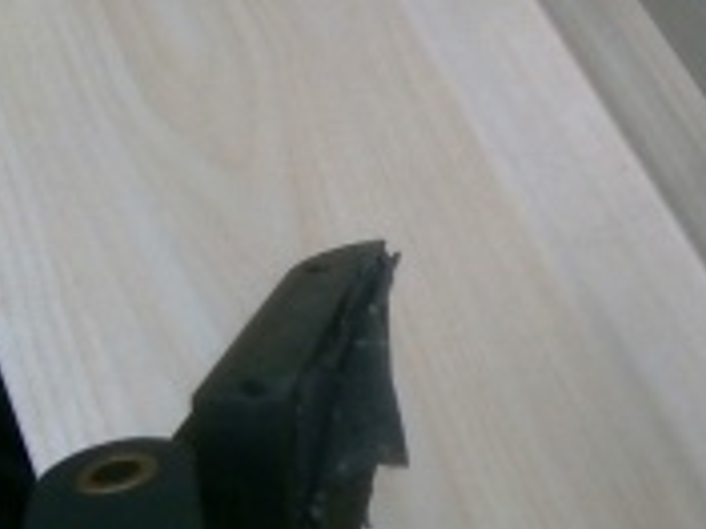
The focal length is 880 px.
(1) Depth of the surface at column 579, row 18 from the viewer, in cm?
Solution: Estimated at 18.3 cm.
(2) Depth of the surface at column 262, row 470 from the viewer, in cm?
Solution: Estimated at 7.3 cm.
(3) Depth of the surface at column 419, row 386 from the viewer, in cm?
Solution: Estimated at 17.4 cm.
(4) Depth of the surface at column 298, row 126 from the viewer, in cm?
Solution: Estimated at 19.5 cm.
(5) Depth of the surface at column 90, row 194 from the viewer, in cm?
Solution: Estimated at 20.4 cm.
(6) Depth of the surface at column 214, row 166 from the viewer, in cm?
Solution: Estimated at 19.8 cm.
